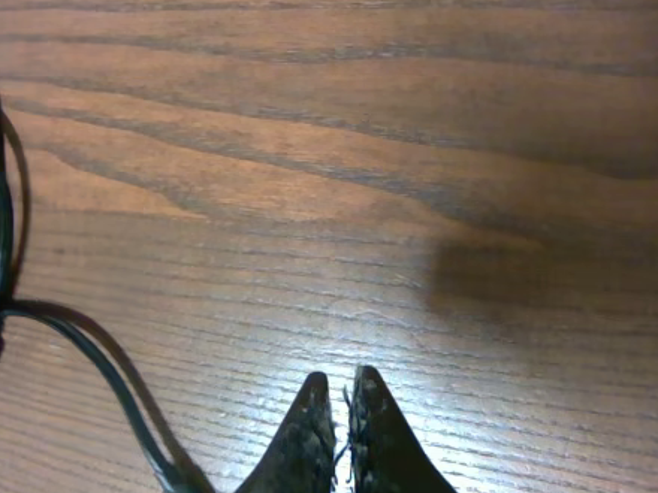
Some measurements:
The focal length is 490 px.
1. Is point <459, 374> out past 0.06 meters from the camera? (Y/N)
Y.
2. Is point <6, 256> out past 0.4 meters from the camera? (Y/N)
N.
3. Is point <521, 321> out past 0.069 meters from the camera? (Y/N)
Y.
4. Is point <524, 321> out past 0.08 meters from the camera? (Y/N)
Y.
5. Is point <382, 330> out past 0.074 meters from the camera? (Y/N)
Y.
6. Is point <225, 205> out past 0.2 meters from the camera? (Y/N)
N.
